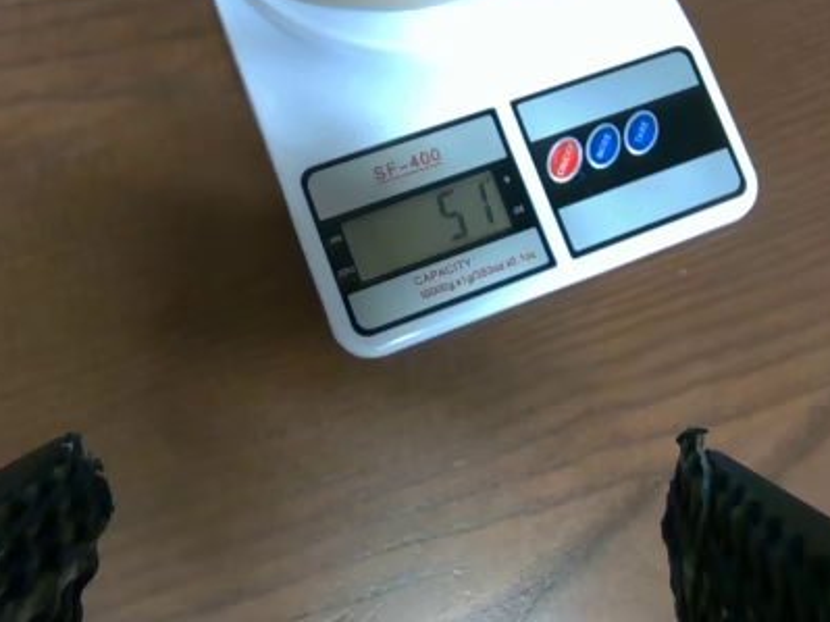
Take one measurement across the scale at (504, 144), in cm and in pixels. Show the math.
Actual span ≈ 15.1 cm
Edge pixels: (271, 159), (681, 8)
Span in pixels = √((681 - 271)² + (159 - 8)²) = 437 px
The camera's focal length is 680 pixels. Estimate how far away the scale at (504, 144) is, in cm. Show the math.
Distance = focal length · actual span / span in pixels = 680 · 15.1 / 437 = 23.5 cm
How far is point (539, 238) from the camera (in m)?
0.218
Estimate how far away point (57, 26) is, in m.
0.244
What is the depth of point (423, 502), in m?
0.210
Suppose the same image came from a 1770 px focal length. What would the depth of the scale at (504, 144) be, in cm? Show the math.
Distance = focal length · actual span / span in pixels = 1770 · 15.1 / 437 = 61.2 cm
